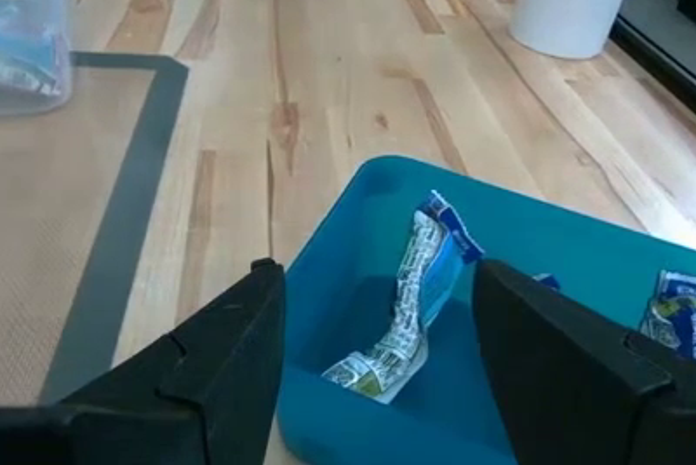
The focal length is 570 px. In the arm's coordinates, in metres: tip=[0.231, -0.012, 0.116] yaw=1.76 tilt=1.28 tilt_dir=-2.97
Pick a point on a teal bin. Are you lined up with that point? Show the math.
Teal bin: at (416, 450)
Spot straight below the gripper: below the picture
Gap right in the picture ≈ 0.019 m
Gap up in the picture ≈ 0.016 m
Picture right, in the arm's axes = (cos(yaw), sin(yaw)) = (cos(1.76), sin(1.76)) = (-0.188, 0.982)
Picture up, in the arm's axes = (-sin(yaw), cos(yaw)) = (-0.982, -0.188)
Move = gap right × picture right + gap up × picture up = 0.019 × (-0.188, 0.982) + 0.016 × (-0.982, -0.188) = (-0.019, 0.016) m
New position = tip + move = (0.231, -0.012) + (-0.019, 0.016) = (0.212, 0.004) m
Distance to move = √((-0.019)² + 0.016²) = 0.025 m
Lined up (within 0.02 m)? 0.025 ≥ 0.02, so no
